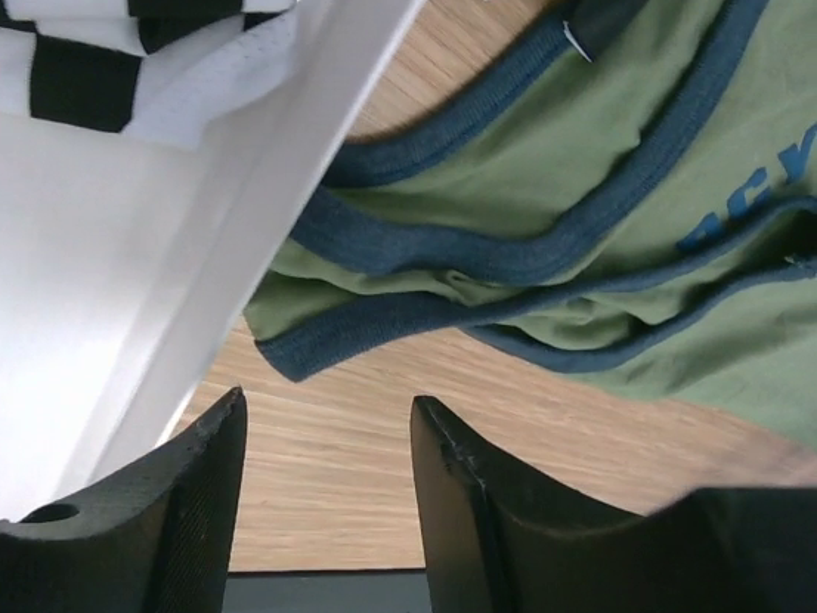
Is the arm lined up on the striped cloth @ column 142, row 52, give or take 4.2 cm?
No.
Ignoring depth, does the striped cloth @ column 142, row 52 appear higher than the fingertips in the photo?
Yes.
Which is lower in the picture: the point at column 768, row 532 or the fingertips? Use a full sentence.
In the picture, the point at column 768, row 532 appears lower than the fingertips.
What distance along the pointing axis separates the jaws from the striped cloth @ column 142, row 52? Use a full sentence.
Only counting the approach direction, the striped cloth @ column 142, row 52 is forward of the fingertip plane by 0.029 m.
